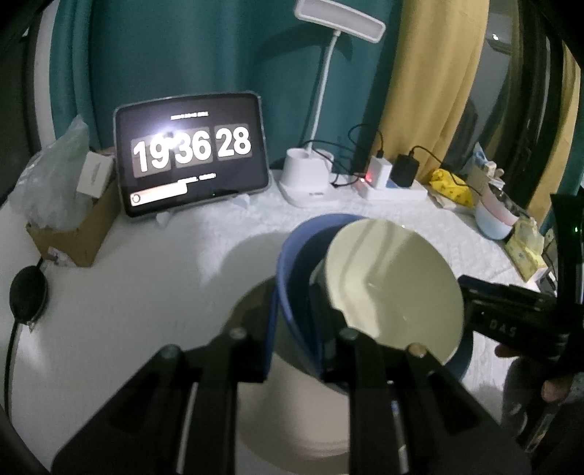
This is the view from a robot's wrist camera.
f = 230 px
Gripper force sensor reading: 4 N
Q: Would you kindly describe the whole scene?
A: A white table holds nested bowls and a pale round dish, with dark gripper parts in the foreground. Towards the back are a screen showing the time, a white lamp, plugs with cables, and a cardboard box with a plastic bag. Teal and yellow curtains hang behind the table.
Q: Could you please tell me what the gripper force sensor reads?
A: The gripper force sensor reads 4 N.
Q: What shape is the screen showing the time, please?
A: It is rectangular with rounded corners.
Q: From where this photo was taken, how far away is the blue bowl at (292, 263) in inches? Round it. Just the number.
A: 6
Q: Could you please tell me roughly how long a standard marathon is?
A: About 42 kilometres.
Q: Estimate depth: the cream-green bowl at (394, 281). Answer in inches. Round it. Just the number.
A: 7
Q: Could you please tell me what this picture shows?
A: It shows a robot gripper's dark jaws in front of bowls and a pale round dish on a white table, with a digital clock display and a lamp behind them.
